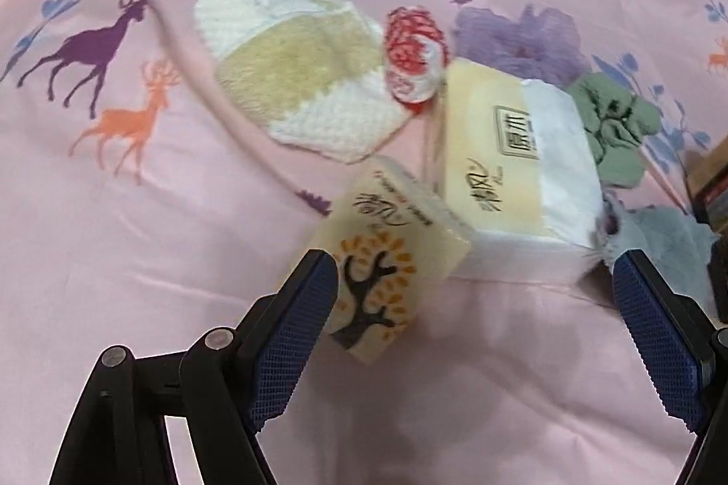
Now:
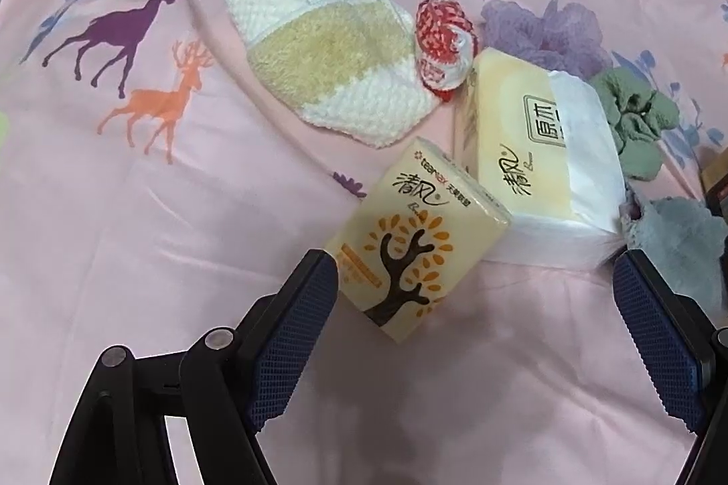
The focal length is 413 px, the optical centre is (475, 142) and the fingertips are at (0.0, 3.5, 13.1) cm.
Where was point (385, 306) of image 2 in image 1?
[350, 328]
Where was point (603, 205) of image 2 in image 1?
[578, 219]
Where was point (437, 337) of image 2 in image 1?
[407, 358]
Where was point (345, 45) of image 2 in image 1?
[309, 60]
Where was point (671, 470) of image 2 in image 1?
[660, 483]
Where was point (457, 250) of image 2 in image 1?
[420, 271]
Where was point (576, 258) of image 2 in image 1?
[553, 272]
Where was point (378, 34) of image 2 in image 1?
[345, 46]
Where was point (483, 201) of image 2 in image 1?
[446, 221]
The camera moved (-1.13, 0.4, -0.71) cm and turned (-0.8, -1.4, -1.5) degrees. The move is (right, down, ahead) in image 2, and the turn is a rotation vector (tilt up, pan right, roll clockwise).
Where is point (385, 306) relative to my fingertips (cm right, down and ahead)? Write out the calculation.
Match in image 1: (350, 328)
Lens distortion: too large to triangulate
Estimated depth ≈ 15.8 cm
Right of the camera ≈ -3.7 cm
Down from the camera ≈ 6.8 cm
From the fingertips = (right, down, depth) - fingertips = (-3.7, 6.8, 15.8) - (0.0, 3.5, 13.1) = (-3.7, 3.3, 2.7) cm
Is that point where the fingertips would close? no
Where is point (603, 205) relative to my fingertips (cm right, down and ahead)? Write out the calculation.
Match in image 1: (578, 219)
Lens distortion: too large to triangulate
Estimated depth ≈ 20.0 cm
Right of the camera ≈ 6.5 cm
Down from the camera ≈ 3.2 cm
From the fingertips = (right, down, depth) - fingertips = (6.5, 3.2, 20.0) - (0.0, 3.5, 13.1) = (6.5, -0.3, 6.9) cm
Is that point where the fingertips would close? no
